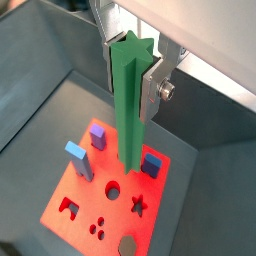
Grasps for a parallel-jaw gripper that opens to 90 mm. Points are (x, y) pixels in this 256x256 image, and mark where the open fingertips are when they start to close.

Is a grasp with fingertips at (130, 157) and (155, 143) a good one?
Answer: No

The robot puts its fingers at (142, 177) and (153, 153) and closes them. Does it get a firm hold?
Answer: Yes

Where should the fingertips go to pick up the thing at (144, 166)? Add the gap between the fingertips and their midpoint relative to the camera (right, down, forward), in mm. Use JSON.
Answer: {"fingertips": [[134, 171], [167, 163]], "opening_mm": 82, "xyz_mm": [61, 71, 370]}

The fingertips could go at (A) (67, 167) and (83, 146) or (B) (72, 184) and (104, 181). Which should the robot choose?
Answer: A

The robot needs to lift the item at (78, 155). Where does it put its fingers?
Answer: [[64, 159], [93, 158]]

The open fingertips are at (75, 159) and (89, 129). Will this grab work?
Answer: No

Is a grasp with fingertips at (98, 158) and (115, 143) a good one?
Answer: No

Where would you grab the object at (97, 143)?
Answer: [[90, 147], [106, 131]]

